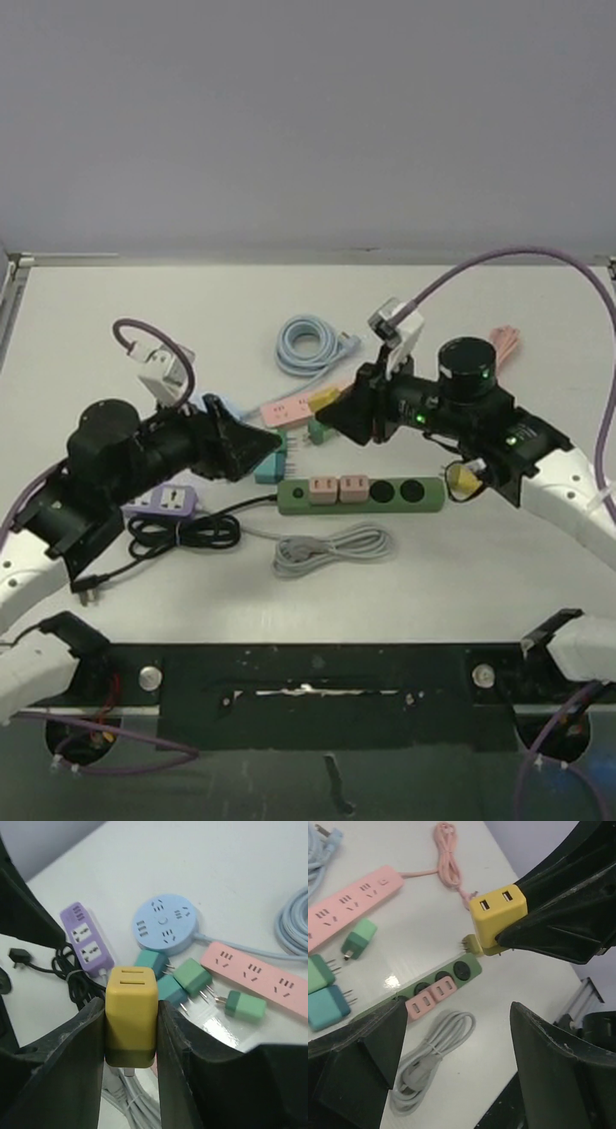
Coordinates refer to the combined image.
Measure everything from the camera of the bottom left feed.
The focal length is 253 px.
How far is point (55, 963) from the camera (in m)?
0.488
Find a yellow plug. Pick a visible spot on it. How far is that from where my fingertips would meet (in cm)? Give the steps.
Where the fingertips would meet: pixel (131, 1004), depth ≈ 14.9 cm
Yellow plug: pixel (132, 991), depth ≈ 11.9 cm
Forward = object depth - fingertip depth = 11.9 - 14.9 = -3.0 cm
Right of the fingertips ≈ 0.1 cm
Down from the fingertips ≈ -1.0 cm
Total distance = sqrt(forward^2 + right^2 + down^2) = sqrt((-3.0)^2 + 0.1^2 + (-1.0)^2) = 3.2 cm
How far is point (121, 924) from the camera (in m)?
0.477
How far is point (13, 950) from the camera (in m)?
0.500
